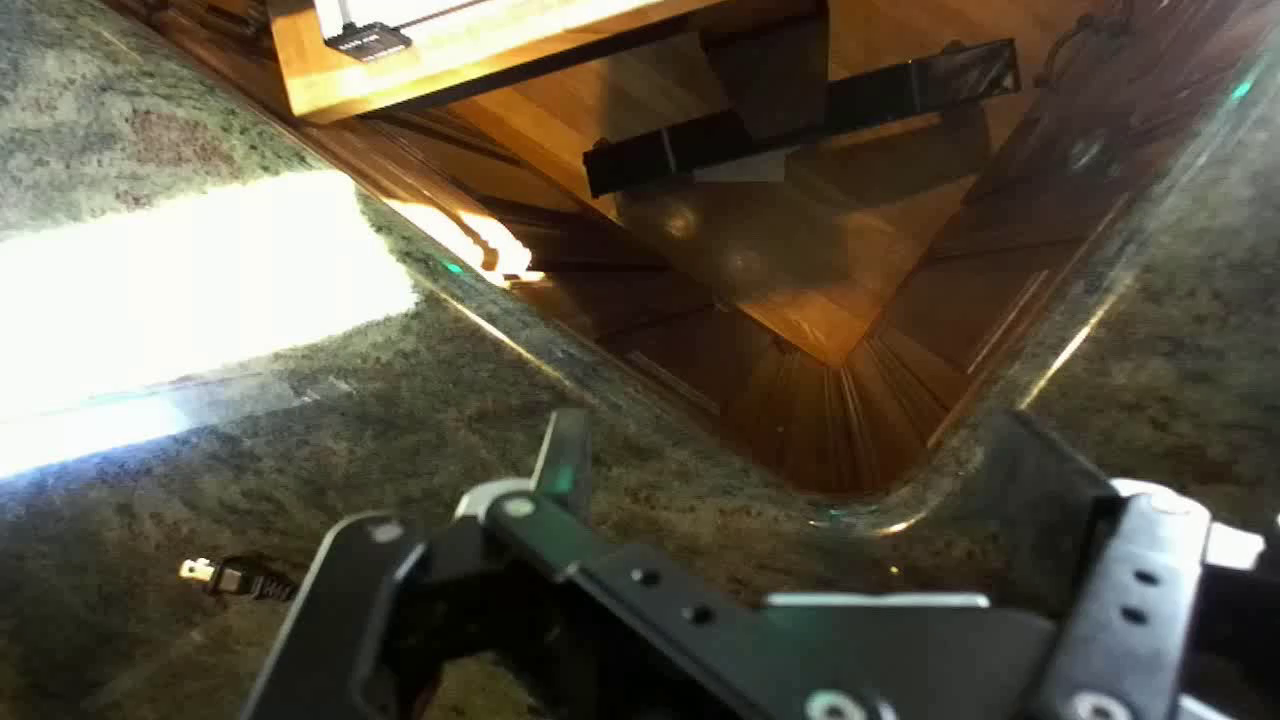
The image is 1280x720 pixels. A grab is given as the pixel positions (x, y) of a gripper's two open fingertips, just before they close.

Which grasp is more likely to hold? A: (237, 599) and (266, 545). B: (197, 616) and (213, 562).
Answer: A

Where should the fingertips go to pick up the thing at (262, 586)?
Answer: [[228, 610], [254, 520]]

